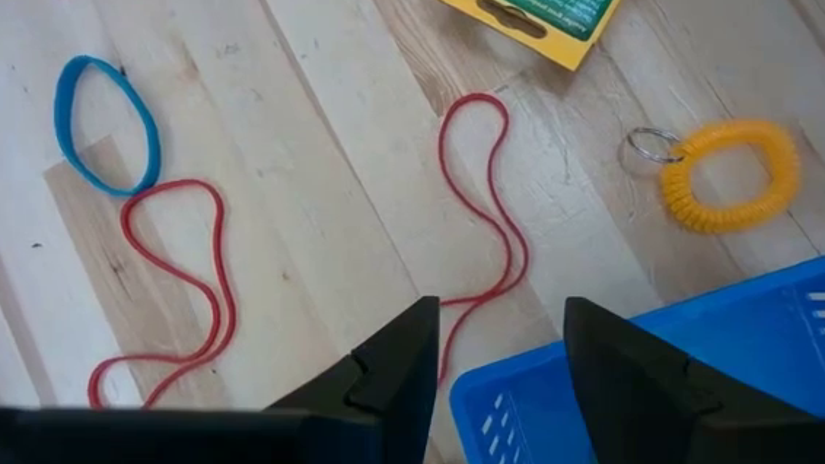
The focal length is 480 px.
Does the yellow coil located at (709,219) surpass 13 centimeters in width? No.
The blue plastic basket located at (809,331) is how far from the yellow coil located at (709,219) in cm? 6.0 centimeters.
